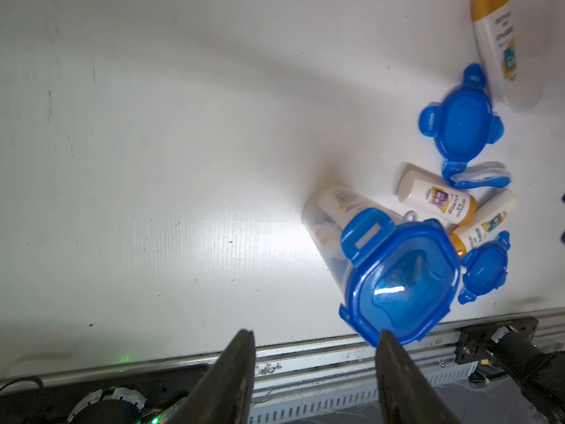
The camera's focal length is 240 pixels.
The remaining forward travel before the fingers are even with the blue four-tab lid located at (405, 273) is 6 cm.
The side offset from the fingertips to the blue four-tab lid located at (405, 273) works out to 6 cm right.
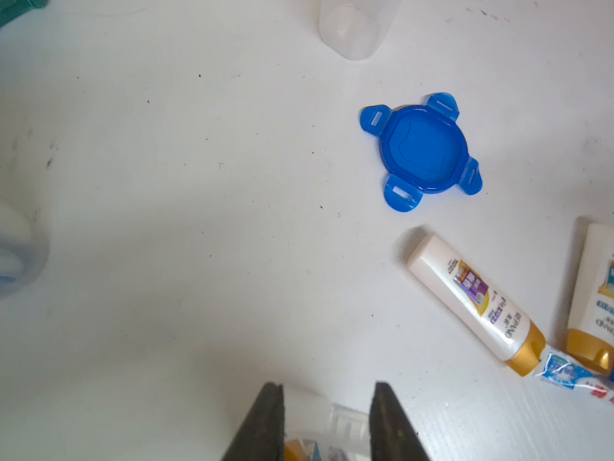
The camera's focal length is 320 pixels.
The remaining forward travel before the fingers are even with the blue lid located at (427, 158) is 23 cm.
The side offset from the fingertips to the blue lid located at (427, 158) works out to 9 cm right.
